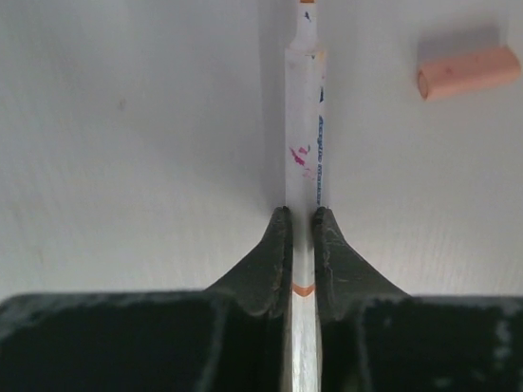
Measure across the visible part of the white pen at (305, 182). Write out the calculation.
True size ~ 1.2 cm
Endpoints: (286, 182), (321, 182)
Apparent size = 321 - 286 = 35 px
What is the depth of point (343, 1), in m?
0.12
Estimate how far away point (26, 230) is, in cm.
14.1
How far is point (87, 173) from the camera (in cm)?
13.5
